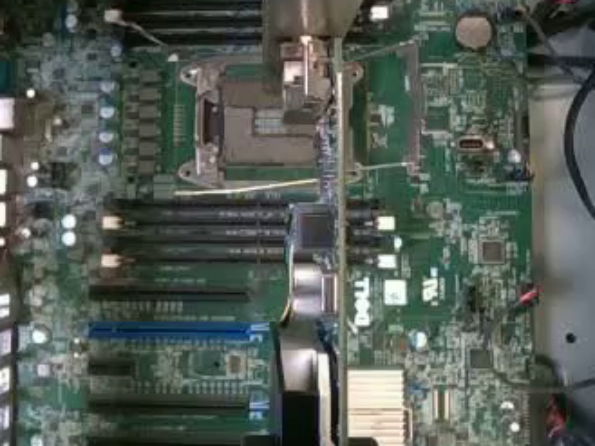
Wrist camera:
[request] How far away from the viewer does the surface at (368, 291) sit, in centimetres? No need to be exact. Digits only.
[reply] 39
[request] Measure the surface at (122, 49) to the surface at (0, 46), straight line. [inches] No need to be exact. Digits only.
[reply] 3
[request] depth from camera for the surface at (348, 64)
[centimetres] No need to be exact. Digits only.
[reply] 39
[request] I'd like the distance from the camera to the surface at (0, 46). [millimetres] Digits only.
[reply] 396
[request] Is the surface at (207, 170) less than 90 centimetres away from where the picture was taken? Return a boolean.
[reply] True
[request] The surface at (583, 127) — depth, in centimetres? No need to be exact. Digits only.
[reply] 39
